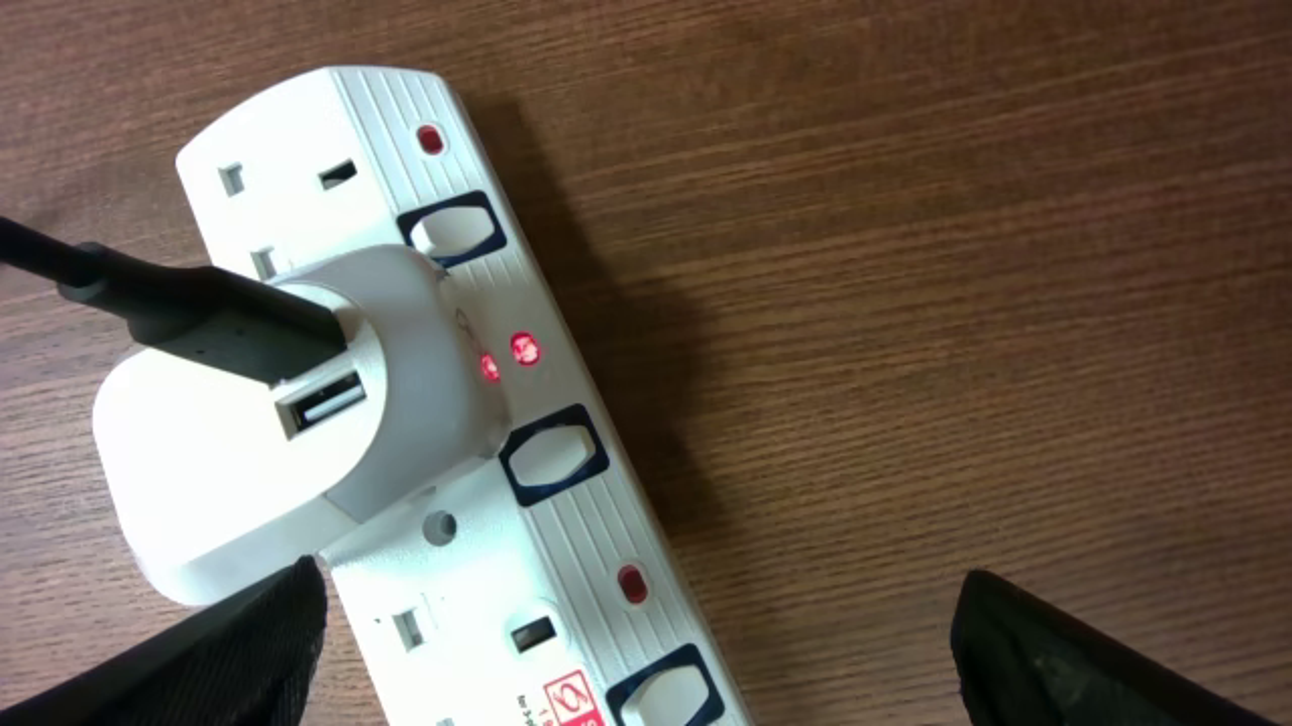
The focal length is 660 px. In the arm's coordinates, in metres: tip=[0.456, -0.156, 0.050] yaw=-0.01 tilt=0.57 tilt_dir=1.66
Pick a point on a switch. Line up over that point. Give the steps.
Switch: at (683, 696)
Going straight down, the gripper lands at: (652, 557)
Error right in the image ≈ 0.006 m
Error up in the image ≈ -0.026 m
Image right, in the arm's axes = (cos(yaw), sin(yaw)) = (cos(-0.01), sin(-0.01)) = (1.000, -0.010)
Image up, in the arm's axes = (-sin(yaw), cos(yaw)) = (0.010, 1.000)
Move = error right × image right + error up × image up = 0.006 × (1.000, -0.010) + (-0.026) × (0.010, 1.000) = (0.006, -0.026) m
New position = tip + move = (0.456, -0.156) + (0.006, -0.026) = (0.462, -0.182) m
Distance to move = √(0.006² + (-0.026)²) = 0.027 m
Lined up already (within 0.02 m)? 0.027 ≥ 0.02, so no
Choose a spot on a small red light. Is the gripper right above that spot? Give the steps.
Small red light: at (428, 134)
Going straight down, the gripper lands at: (652, 557)
Error right in the image ≈ -0.052 m
Error up in the image ≈ 0.093 m
Image right, in the arm's axes = (cos(yaw), sin(yaw)) = (cos(-0.01), sin(-0.01)) = (1.000, -0.010)
Image up, in the arm's axes = (-sin(yaw), cos(yaw)) = (0.010, 1.000)
Move = error right × image right + error up × image up = -0.052 × (1.000, -0.010) + 0.093 × (0.010, 1.000) = (-0.051, 0.094) m
New position = tip + move = (0.456, -0.156) + (-0.051, 0.094) = (0.405, -0.062) m
Distance to move = √((-0.051)² + 0.094²) = 0.107 m
Lined up (within 0.02 m)? 0.107 ≥ 0.02, so no
